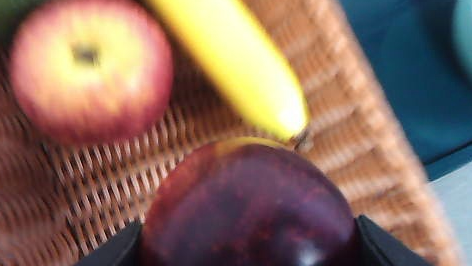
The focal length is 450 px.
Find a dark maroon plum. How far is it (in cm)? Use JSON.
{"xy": [248, 251], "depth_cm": 9.3}
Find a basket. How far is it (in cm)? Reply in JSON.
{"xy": [26, 204], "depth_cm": 21.4}
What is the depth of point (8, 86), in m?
0.236
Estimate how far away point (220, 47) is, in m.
0.225
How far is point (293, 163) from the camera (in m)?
0.109
